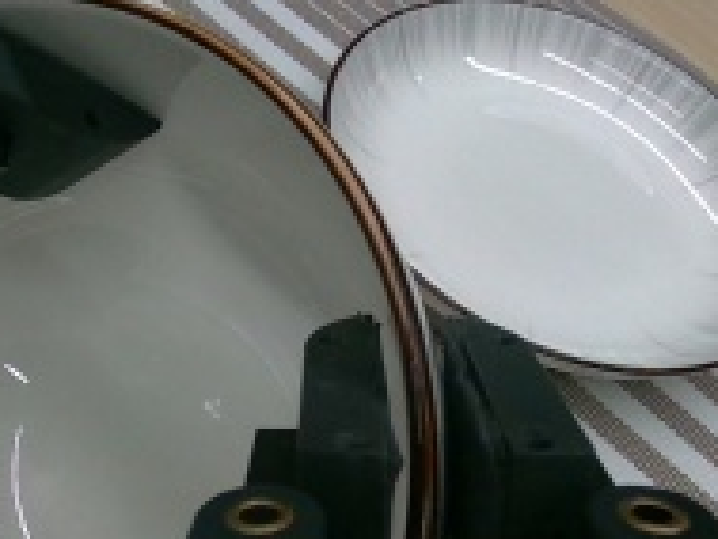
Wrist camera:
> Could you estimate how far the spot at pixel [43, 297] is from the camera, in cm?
13.5 centimeters.
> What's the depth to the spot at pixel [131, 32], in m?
0.094 meters.
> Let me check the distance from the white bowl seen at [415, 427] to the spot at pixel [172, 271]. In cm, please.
6.0 centimeters.
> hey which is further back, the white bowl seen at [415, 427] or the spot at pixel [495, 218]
The spot at pixel [495, 218].
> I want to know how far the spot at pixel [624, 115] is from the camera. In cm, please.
36.0 centimeters.
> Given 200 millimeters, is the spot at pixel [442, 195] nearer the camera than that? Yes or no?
No.
